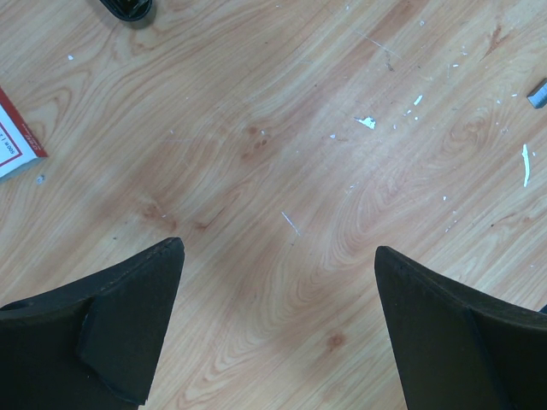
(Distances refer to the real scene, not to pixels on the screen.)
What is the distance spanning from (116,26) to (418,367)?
0.254 m

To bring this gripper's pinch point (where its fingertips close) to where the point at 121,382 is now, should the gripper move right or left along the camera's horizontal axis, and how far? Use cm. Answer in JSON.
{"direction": "left", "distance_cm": 4.5}

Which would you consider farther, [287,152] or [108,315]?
[287,152]

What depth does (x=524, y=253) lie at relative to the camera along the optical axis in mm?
277

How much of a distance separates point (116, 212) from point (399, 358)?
0.664 ft

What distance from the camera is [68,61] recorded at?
21.7 centimetres

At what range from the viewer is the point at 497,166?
0.864ft

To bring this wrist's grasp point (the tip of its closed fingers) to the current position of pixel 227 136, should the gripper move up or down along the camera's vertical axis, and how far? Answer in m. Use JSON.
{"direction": "up", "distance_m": 0.069}

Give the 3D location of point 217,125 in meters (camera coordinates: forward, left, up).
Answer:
(0.235, 0.043, 0.058)

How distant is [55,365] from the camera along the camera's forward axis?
68mm

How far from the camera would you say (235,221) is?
0.246 metres

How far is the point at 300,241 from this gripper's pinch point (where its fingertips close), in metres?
0.106

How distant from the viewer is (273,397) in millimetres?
270

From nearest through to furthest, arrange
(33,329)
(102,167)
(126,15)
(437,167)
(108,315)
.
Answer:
1. (33,329)
2. (108,315)
3. (126,15)
4. (102,167)
5. (437,167)

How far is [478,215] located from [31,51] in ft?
1.127

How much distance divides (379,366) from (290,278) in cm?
11.0

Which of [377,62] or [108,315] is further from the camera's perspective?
[377,62]

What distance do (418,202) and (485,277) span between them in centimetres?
9.0

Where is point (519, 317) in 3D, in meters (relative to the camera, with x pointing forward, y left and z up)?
(0.073, -0.053, -0.024)

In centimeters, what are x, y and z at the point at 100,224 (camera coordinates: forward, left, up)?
(23.4, 12.6, -1.1)

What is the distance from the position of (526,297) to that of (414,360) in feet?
0.814

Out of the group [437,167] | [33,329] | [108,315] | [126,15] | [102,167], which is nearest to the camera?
[33,329]

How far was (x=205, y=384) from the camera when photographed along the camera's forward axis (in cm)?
26.1

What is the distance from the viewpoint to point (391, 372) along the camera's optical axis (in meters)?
0.279

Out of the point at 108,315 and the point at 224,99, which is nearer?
the point at 108,315

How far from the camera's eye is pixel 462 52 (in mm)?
247

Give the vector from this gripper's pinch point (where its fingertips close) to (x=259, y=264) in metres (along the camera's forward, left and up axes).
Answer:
(0.103, 0.014, -0.024)
